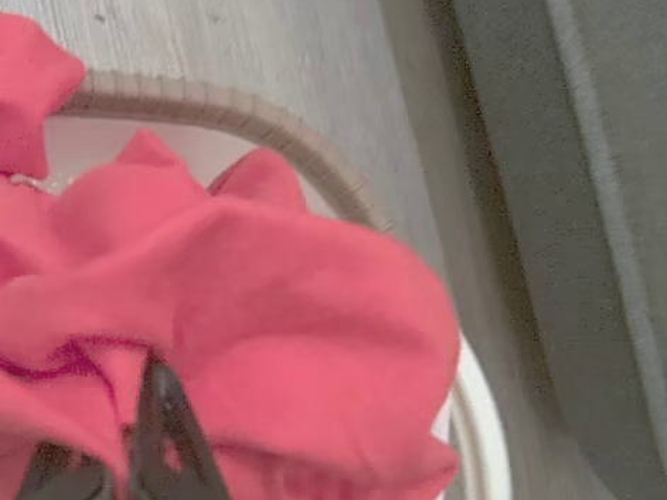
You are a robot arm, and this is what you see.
<question>Looking at this photo, is the cream basket at (217, 111) farther from the camera than the surface at (507, 184)?</question>
<answer>No.</answer>
<question>Judge whether the surface at (572, 332) lies more than 160 mm away from the camera.</question>
<answer>Yes.</answer>
<question>Would you say the surface at (428, 81) lies more than 230 mm from where the camera is?</question>
<answer>Yes.</answer>
